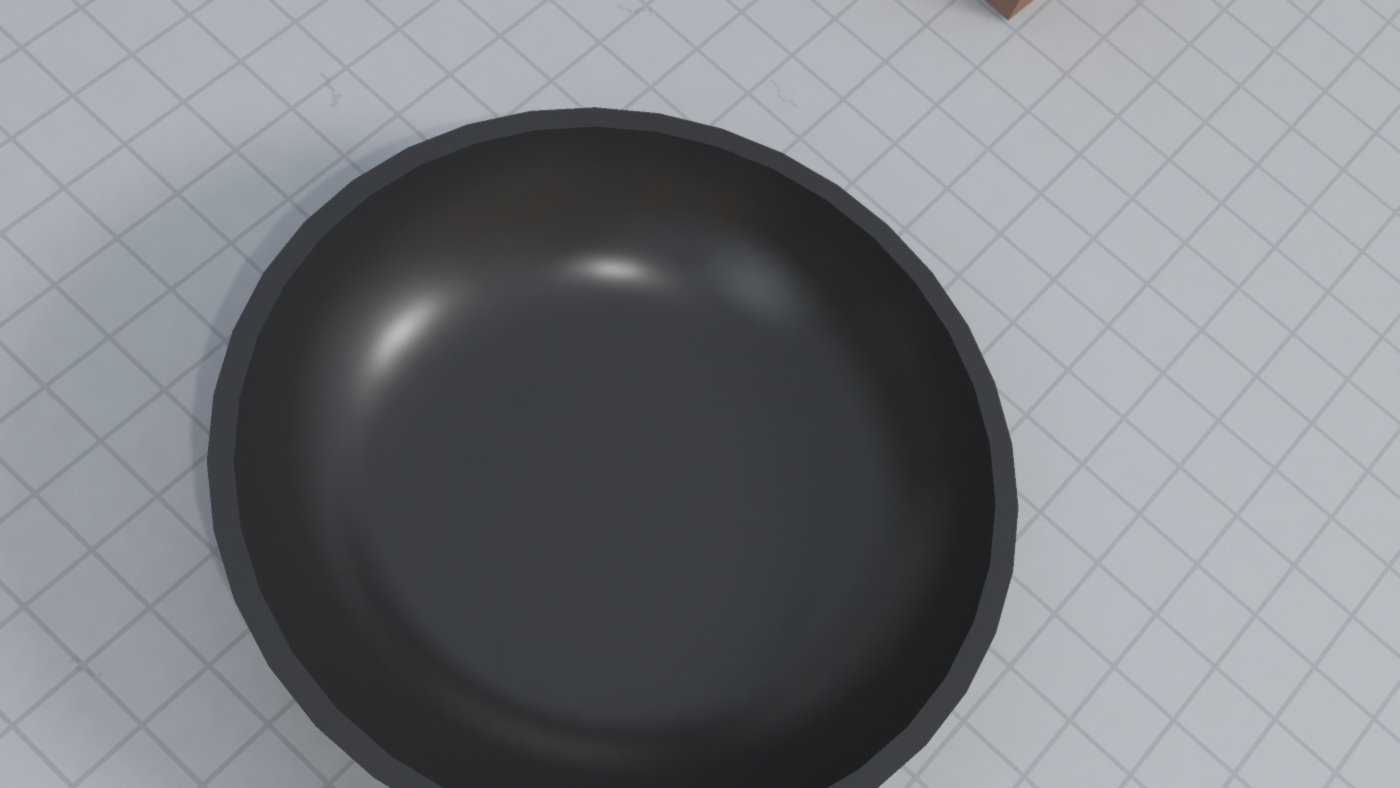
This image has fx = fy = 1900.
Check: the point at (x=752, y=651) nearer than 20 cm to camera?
nope

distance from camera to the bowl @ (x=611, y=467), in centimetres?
24.7

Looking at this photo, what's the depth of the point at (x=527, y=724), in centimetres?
22.9

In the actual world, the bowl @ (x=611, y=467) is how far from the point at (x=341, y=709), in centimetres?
5.3

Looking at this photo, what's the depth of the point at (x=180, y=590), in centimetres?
23.3

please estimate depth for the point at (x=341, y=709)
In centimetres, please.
21.0

